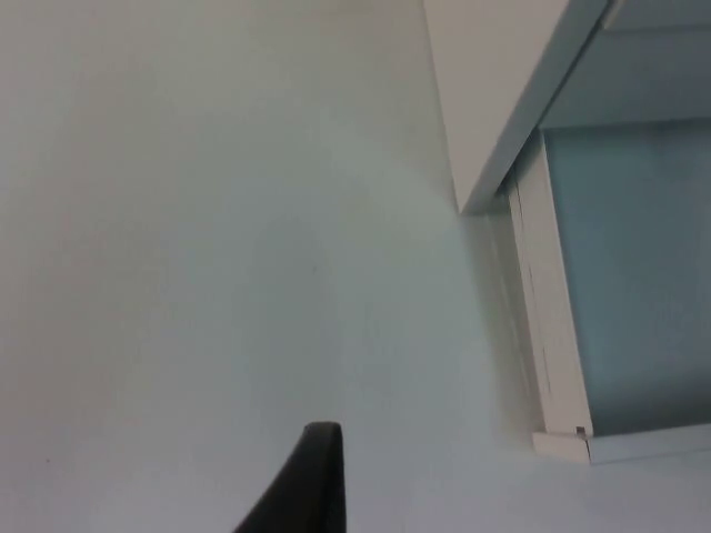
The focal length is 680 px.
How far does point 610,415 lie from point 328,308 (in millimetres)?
172

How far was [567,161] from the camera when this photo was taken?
390 millimetres

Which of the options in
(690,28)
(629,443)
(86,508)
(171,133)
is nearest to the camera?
(690,28)

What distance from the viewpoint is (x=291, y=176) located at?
1.415ft

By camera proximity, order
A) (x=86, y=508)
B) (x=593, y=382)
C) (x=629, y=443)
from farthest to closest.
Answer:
1. (x=593, y=382)
2. (x=86, y=508)
3. (x=629, y=443)

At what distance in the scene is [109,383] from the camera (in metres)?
0.381

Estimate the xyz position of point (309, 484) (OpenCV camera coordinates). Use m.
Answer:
(-0.007, 0.028, 0.093)

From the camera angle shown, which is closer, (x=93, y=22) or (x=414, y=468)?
(x=414, y=468)

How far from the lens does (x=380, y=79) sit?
0.459m

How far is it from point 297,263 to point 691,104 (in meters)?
0.225

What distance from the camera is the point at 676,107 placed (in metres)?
0.325

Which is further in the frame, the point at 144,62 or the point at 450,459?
the point at 144,62

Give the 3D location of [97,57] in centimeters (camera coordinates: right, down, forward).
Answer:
(-17.3, -14.6, 45.2)

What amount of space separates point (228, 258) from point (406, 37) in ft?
0.655

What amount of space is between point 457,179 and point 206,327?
0.582ft

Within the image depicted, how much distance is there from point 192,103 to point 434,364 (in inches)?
9.01

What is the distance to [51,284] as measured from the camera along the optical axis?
398mm

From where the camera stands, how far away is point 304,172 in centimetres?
43.2

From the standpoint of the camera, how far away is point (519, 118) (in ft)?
1.048

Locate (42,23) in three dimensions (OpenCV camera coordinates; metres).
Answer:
(-0.212, -0.170, 0.459)

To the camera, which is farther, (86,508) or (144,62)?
(144,62)

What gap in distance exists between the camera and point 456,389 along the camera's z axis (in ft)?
1.282

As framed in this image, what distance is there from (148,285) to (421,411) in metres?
0.175
